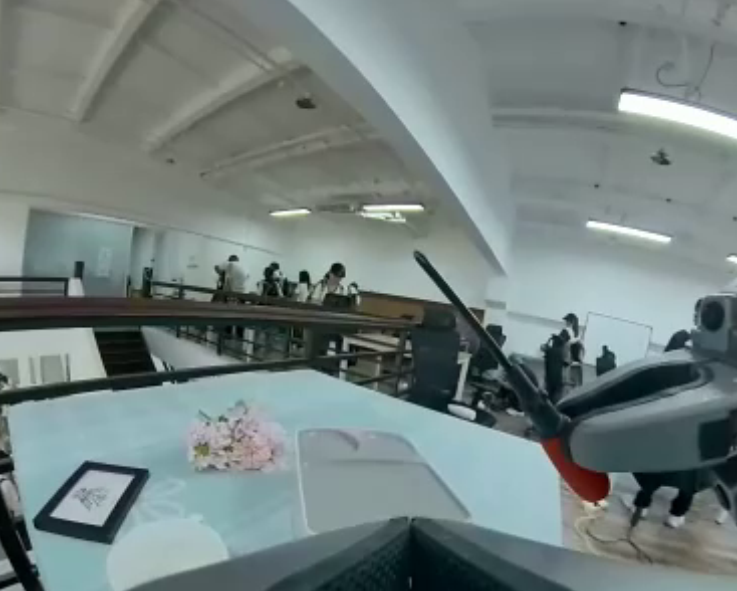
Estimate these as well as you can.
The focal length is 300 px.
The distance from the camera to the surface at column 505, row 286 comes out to 534 centimetres.
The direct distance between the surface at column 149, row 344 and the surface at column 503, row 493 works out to 558 centimetres.
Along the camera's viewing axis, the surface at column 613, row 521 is 143 centimetres out.
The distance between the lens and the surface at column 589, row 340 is 435 centimetres.
